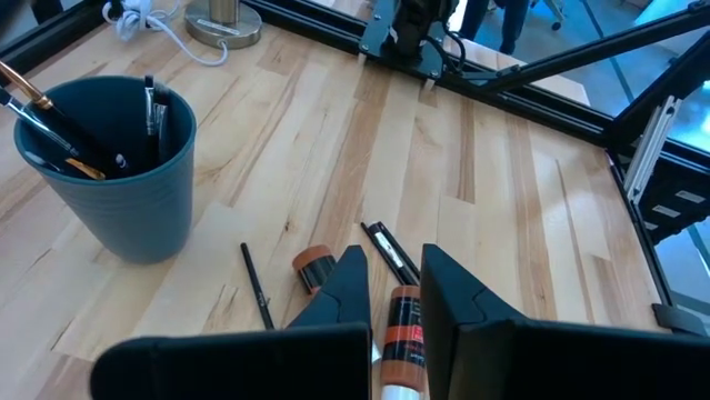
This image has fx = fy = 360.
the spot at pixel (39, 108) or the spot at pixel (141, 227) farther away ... spot at pixel (141, 227)
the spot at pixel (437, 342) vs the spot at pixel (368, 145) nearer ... spot at pixel (437, 342)
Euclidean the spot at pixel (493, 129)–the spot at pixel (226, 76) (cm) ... 36.9
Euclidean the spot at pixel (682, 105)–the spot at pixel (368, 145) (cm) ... 47.3
